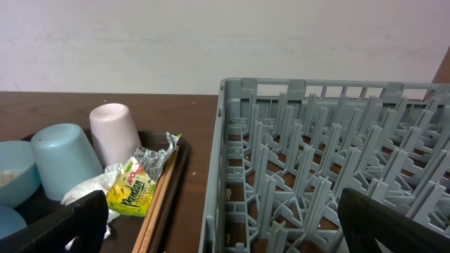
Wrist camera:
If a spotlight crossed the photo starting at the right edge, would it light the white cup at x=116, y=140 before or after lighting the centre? after
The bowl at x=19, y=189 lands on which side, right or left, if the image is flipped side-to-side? right
